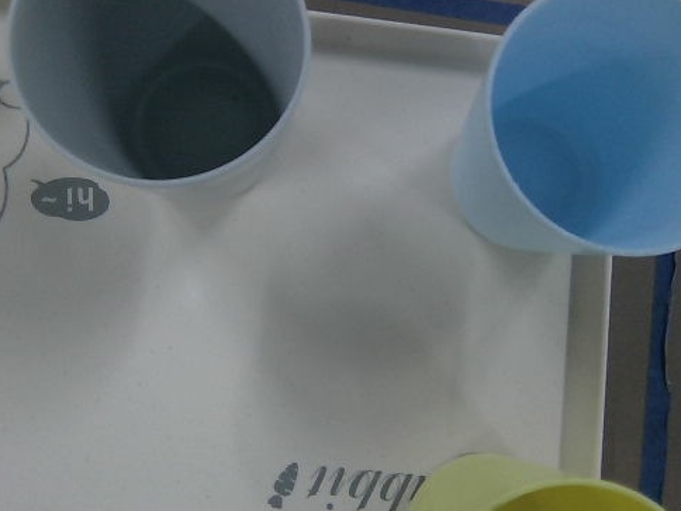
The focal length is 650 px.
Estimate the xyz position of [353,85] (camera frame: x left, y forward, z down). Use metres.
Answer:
(-0.005, 0.254, -0.066)

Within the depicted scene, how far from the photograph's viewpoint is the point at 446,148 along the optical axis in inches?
9.99

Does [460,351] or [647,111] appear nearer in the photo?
[647,111]

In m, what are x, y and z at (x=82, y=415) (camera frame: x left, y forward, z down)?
(0.093, 0.238, 0.058)

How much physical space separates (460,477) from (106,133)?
16.1cm

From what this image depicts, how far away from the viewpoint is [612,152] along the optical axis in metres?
0.231

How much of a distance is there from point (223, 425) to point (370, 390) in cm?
5.6

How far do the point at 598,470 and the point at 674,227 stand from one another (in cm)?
10.3

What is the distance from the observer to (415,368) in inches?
9.73

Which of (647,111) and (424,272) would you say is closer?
(647,111)

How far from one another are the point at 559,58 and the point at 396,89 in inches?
2.61

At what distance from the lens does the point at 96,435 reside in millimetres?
237

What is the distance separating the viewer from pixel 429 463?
0.244 m

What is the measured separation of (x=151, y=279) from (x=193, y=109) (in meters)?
0.066

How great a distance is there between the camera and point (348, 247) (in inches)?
9.81

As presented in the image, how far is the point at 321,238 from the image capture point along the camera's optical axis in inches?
9.80

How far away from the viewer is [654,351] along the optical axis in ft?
0.843

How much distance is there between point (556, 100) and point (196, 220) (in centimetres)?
14.0

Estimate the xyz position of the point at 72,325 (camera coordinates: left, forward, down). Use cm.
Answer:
(9.8, 24.0, 2.6)

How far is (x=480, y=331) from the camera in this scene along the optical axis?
0.250 m
